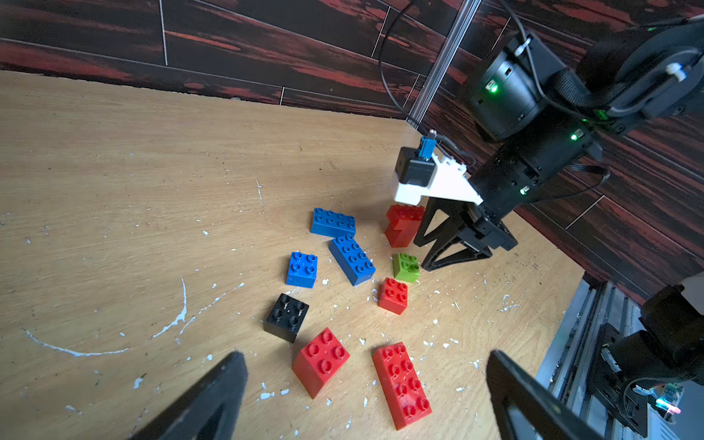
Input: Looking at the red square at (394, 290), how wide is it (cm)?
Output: 3.4 centimeters
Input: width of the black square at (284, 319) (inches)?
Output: 1.2 inches
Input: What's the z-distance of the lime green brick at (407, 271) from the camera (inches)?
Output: 13.4 inches
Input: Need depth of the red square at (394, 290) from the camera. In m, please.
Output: 0.307 meters
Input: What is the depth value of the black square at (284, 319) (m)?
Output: 0.233 meters
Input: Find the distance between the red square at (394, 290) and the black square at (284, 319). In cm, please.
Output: 13.7 centimeters
